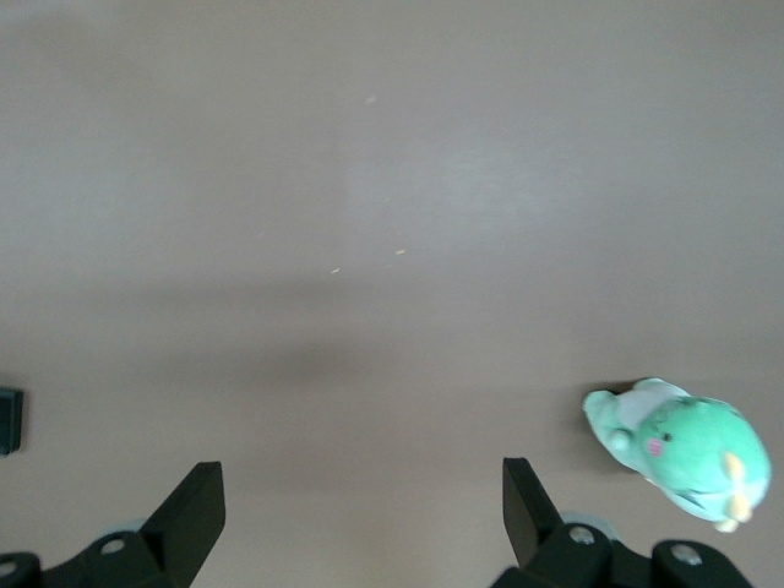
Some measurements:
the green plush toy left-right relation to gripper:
right
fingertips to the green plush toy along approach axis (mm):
249
